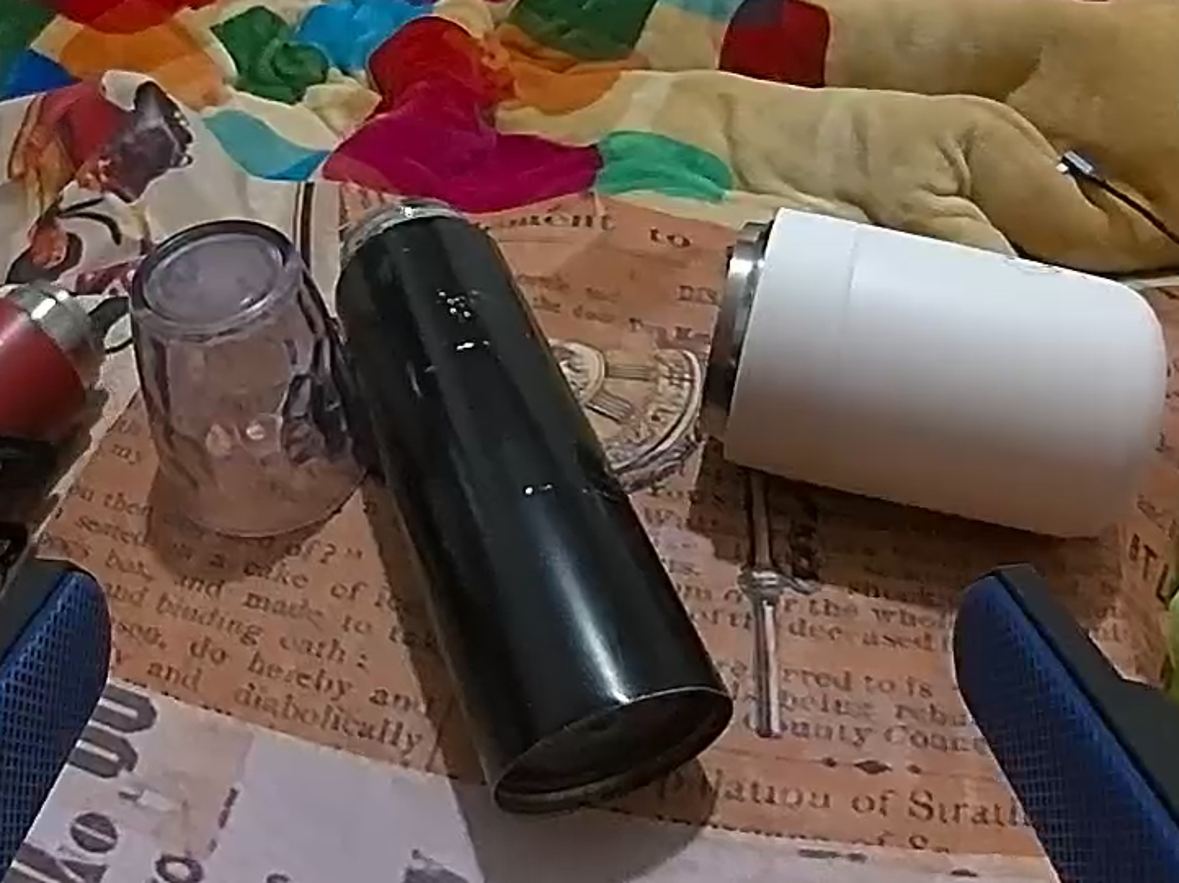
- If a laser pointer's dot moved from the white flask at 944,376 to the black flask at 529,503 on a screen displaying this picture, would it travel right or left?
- Left
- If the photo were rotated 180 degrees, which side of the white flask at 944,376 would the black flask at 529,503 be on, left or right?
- Right
